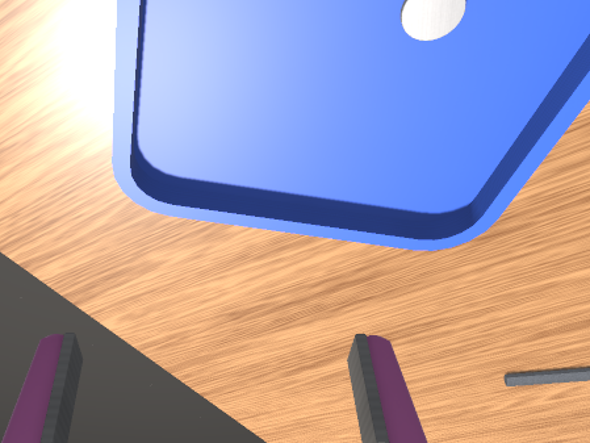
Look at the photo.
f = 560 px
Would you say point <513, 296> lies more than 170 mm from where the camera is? yes
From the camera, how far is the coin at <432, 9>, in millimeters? approximately 176 mm
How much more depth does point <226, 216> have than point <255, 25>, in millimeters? approximately 45 mm
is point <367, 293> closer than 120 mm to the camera no
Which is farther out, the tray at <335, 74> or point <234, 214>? point <234, 214>
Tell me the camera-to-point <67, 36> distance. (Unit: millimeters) approximately 176 mm
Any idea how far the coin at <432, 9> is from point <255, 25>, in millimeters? approximately 52 mm
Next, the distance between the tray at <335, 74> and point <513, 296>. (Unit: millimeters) approximately 161 mm
